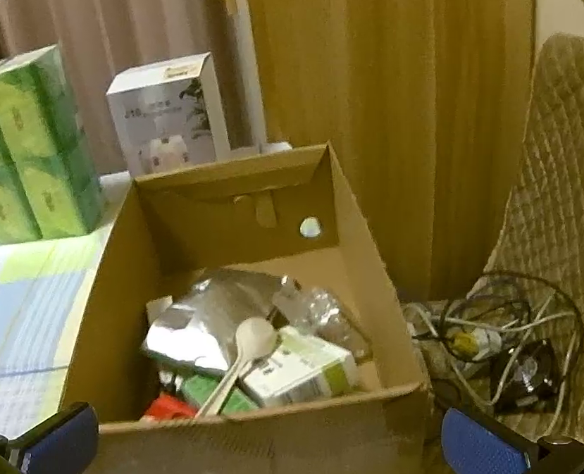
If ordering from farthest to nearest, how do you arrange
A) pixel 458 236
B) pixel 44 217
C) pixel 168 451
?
pixel 458 236, pixel 44 217, pixel 168 451

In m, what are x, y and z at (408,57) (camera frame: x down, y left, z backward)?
(-0.303, -0.196, -0.841)

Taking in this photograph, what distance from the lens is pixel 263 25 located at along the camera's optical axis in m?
0.782

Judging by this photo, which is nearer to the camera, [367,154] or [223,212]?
[223,212]

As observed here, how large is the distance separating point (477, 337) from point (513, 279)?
0.150 m

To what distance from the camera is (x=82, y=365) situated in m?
0.327

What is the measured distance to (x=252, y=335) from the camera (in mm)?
413

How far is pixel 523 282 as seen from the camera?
0.843 meters

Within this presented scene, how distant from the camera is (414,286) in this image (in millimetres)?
1104

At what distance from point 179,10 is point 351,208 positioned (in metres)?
1.255

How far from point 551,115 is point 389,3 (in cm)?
31.0

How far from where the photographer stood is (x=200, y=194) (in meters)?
0.551

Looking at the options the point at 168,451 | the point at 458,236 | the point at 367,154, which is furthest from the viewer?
the point at 458,236

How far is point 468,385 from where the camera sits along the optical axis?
74.6 cm

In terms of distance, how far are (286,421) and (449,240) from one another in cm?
86.0

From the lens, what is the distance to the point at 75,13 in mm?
1438

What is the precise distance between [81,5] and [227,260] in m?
1.255

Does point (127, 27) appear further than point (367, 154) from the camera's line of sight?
Yes

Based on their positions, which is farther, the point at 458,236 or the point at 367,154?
the point at 458,236

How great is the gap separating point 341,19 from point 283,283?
1.661 ft

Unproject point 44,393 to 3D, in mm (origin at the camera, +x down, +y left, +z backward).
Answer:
(151, 244, -463)

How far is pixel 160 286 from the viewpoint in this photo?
571mm

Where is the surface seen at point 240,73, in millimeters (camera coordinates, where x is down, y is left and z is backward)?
(-503, 154, -1567)
